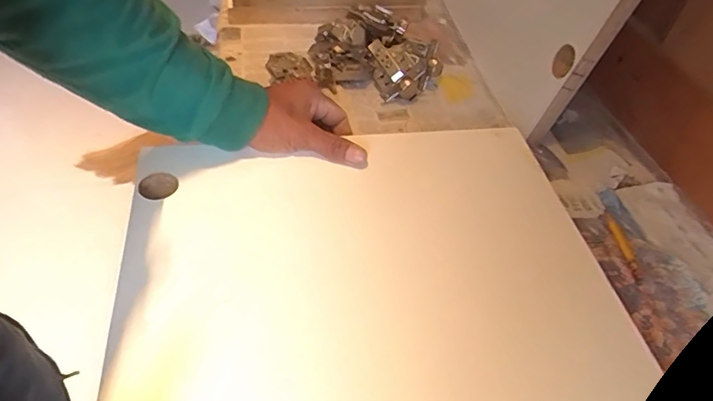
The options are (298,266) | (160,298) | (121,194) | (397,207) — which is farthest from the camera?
(121,194)

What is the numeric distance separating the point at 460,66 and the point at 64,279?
1320mm

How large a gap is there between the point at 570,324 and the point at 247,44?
0.533 meters

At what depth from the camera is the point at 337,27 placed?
23.87 inches

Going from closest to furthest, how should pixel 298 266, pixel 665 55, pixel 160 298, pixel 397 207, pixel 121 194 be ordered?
pixel 160 298 < pixel 298 266 < pixel 397 207 < pixel 665 55 < pixel 121 194

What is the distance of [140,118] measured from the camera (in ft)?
1.339

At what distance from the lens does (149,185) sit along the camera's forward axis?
447 millimetres

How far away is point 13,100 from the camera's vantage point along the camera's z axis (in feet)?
4.920

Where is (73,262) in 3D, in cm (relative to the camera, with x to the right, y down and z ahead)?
(-84.5, 18.4, 144.8)

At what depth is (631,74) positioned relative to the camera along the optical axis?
59.1 cm

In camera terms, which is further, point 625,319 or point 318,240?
point 318,240

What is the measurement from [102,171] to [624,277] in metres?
1.547

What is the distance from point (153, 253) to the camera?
391 millimetres

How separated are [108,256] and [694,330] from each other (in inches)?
58.84

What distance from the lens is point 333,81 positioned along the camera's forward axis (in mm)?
609

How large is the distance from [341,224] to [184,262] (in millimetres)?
147

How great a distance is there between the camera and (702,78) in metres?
0.498

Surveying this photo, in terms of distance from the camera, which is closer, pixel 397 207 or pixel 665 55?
pixel 397 207

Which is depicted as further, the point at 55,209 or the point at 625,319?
the point at 55,209

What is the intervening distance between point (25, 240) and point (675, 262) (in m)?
1.608

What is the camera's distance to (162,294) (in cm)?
37.0

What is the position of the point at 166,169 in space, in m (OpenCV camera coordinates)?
(-0.179, -0.029, 0.459)

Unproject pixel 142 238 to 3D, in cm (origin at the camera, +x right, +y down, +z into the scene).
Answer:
(-17.9, 3.1, 40.4)
